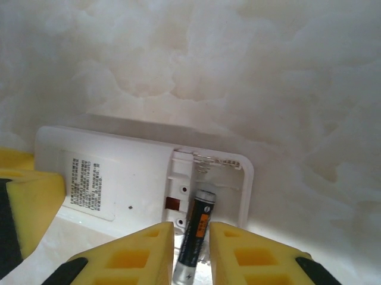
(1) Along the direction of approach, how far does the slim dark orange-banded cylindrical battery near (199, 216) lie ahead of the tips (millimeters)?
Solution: 12
